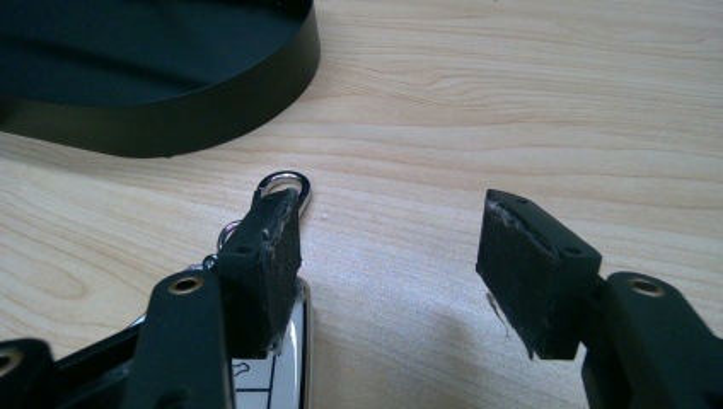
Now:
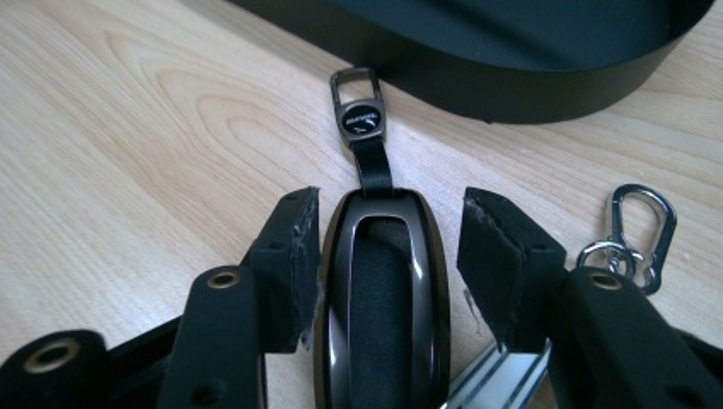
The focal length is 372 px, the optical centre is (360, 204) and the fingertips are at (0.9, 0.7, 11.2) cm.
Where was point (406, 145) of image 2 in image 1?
[87, 195]
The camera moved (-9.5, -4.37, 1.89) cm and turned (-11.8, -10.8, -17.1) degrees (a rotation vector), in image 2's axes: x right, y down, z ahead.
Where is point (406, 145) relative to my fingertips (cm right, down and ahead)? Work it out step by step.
Match in image 1: (87, 195)
Lens distortion: small
With the camera's turn undone = (87, 195) rotated by (11.8, 10.8, 17.1) degrees = (197, 57)
Parallax in x = 197 - 406 = -209 px
Pixels from centre = 197 - 360 = -163 px
Depth = (focal length * move right - pixels from centre * move ahead) / parallax = (372 * (-9.5) - (-163) * 1.89) / (-209) = (-3534 - (-308.07)) / (-209) = -3225.93 / (-209) = 15.4 cm
Right of the camera = (x - centre x) * depth / focal length = (406 - 360) * 15.4 / 372 = 1.9 cm
Down from the camera = (y - centre y) * depth / focal length = (145 - 204) * 15.4 / 372 = -2.4 cm
Offset = (right, down, depth) - fingertips = (1.9, -2.4, 15.4) - (0.9, 0.7, 11.2) = (1.0, -3.1, 4.2) cm
Between the fingers? no
